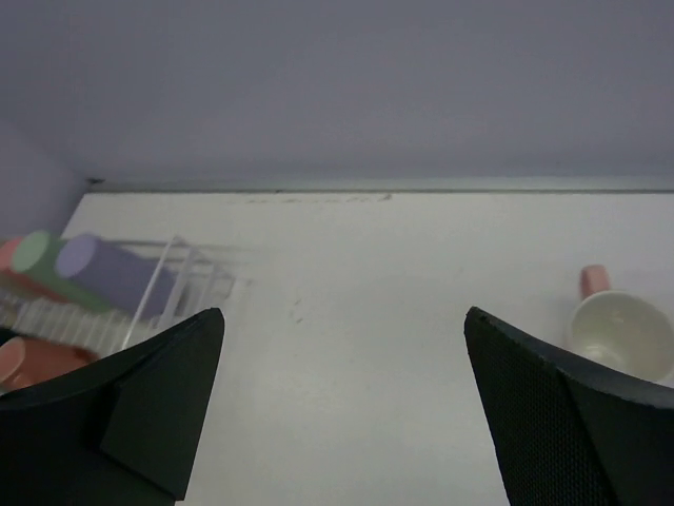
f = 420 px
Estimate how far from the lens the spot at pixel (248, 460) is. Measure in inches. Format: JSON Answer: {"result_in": 19.5}
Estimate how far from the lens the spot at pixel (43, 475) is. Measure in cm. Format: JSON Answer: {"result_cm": 6.3}
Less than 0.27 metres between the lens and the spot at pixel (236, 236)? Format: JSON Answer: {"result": false}
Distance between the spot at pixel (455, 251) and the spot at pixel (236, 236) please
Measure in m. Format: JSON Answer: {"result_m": 0.344}
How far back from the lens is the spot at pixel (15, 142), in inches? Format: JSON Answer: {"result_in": 29.9}
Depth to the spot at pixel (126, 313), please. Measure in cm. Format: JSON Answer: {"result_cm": 56.7}
